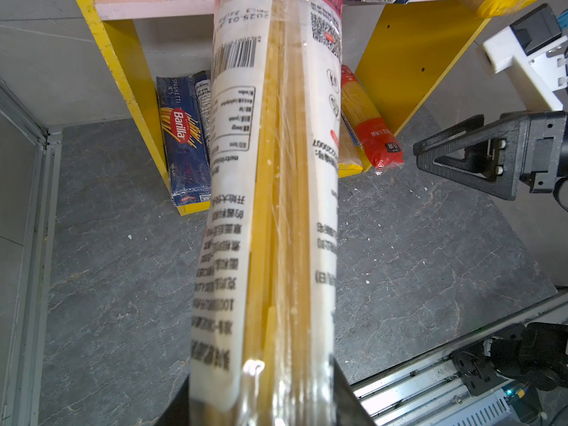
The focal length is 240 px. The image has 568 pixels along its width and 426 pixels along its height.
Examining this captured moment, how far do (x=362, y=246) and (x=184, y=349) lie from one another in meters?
0.438

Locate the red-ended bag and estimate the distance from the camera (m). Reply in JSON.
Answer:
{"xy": [374, 140], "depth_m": 0.498}

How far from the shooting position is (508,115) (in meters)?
0.220

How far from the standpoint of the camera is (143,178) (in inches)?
21.99

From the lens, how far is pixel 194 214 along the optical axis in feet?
1.796

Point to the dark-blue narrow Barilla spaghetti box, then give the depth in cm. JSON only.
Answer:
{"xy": [184, 136], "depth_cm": 40.4}

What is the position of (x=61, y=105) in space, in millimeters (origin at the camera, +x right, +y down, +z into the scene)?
(-562, -252, 551)

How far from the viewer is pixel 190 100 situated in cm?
45.2

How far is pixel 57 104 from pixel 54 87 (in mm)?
50

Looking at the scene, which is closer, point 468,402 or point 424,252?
point 468,402

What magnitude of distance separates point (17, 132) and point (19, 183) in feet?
0.405

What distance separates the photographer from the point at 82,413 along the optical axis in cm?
38.4

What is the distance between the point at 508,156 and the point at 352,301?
1.294 ft

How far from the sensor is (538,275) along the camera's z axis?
65.4 cm

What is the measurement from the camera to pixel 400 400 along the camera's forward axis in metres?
0.487

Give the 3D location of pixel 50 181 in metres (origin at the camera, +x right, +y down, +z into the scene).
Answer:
(-0.555, -0.069, 0.524)

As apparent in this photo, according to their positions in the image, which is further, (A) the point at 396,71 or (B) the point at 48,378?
(A) the point at 396,71

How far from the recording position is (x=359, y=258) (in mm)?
581

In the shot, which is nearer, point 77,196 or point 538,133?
point 538,133
